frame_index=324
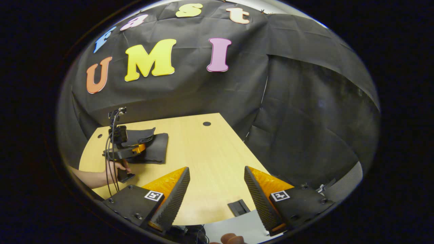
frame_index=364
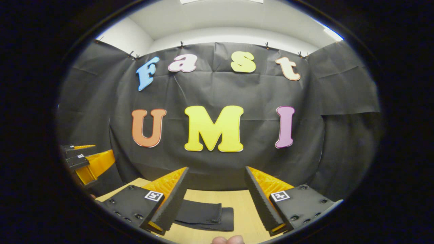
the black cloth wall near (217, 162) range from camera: 25.5 inches
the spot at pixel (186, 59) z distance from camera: 30.6 inches
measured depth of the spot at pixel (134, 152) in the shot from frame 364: 27.5 inches
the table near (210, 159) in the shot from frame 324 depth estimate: 18.6 inches
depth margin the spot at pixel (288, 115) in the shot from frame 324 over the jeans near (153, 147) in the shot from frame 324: 8.9 inches
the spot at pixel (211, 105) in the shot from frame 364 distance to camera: 27.6 inches
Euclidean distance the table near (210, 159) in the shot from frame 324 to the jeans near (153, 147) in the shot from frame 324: 11.5 inches
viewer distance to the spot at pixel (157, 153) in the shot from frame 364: 27.0 inches
